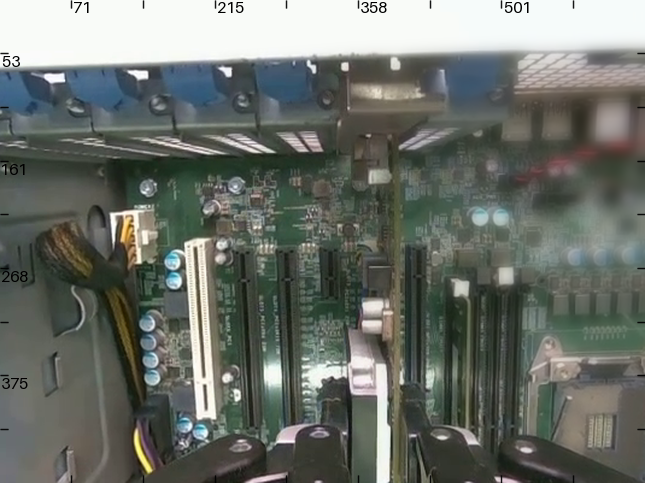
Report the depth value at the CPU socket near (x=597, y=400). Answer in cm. Somewhere near 23.1 centimeters.
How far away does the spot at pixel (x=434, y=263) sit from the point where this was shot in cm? Approximately 22.7 centimeters.
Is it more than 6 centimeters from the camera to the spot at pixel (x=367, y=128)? yes
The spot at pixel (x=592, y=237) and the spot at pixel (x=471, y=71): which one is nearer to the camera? The spot at pixel (x=471, y=71) is nearer the lens.
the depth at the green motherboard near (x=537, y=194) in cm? Somewhere near 21.9 centimeters.
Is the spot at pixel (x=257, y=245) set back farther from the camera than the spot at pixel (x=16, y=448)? yes
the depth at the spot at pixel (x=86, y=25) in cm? 7.5 centimeters or so.
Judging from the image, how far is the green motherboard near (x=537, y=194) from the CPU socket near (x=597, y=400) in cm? Somewhere around 11.0 centimeters.
